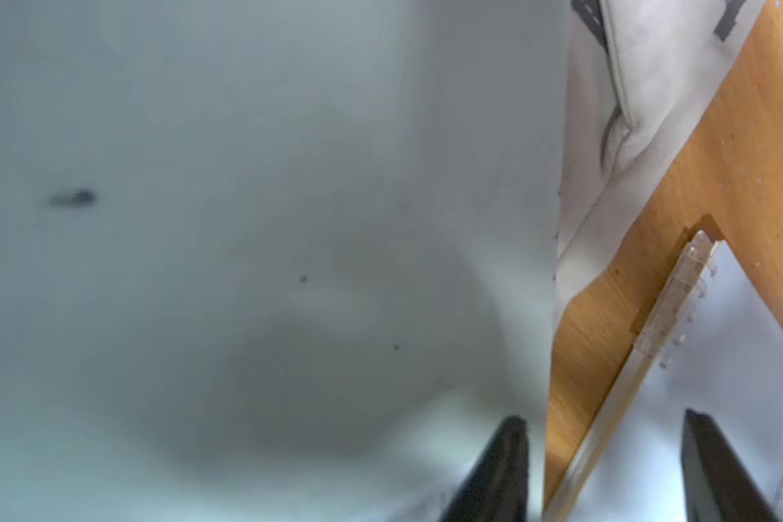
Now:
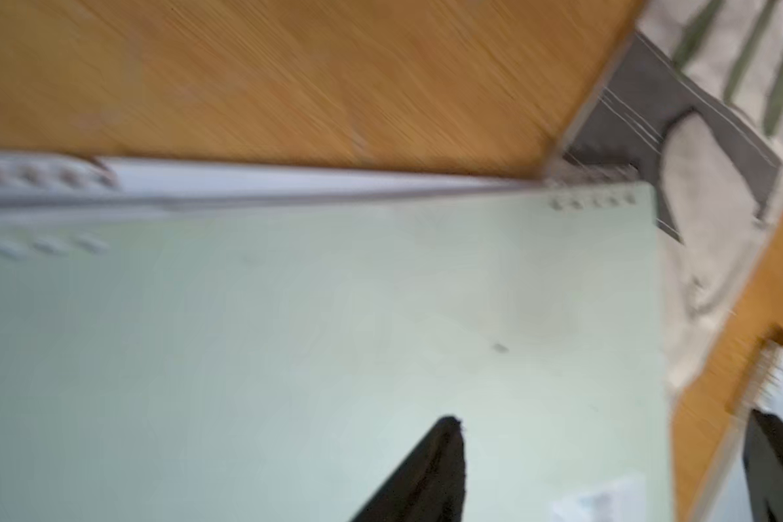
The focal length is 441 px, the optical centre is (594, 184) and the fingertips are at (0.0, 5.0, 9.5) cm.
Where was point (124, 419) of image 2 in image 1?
out of view
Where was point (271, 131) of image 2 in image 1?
out of view
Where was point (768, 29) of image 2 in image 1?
out of view
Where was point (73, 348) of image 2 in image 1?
out of view
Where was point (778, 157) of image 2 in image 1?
out of view
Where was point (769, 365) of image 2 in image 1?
[698, 264]
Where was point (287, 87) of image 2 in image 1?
out of view
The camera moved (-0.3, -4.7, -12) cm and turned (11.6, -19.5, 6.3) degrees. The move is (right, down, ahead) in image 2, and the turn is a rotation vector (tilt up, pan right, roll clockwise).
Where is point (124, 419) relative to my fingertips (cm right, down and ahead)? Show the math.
In image 1: out of view, so can't triangulate
Depth by eye ≈ 15.1 cm
Right of the camera ≈ -16.2 cm
Down from the camera ≈ 7.6 cm
From the fingertips = (right, down, depth) − fingertips = (-16.2, 7.6, 15.1) − (0.0, 5.0, 9.5) = (-16.2, 2.6, 5.6) cm
Between the fingers? no
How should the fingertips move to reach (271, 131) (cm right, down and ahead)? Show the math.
In image 1: out of view, so can't triangulate
Depth by eye ≈ 17.3 cm
Right of the camera = (x − centre x) × depth / focal length = (271 − 594) × 17.3 / 441 = -12.7 cm
Down from the camera = (y − centre y) × depth / focal length = (131 − 184) × 17.3 / 441 = -2.1 cm
From the fingertips = (right, down, depth) − fingertips = (-12.7, -2.1, 17.3) − (0.0, 5.0, 9.5) = (-12.7, -7.1, 7.8) cm
Between the fingers? no
